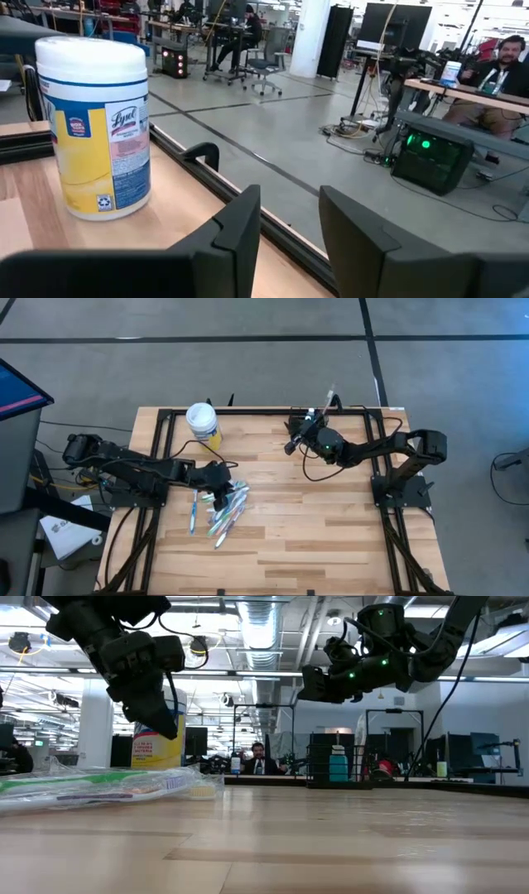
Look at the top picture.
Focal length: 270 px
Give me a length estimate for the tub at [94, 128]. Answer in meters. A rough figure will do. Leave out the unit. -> 0.2
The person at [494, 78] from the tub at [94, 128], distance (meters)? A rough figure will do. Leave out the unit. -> 3.0
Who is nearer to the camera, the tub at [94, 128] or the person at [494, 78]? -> tub
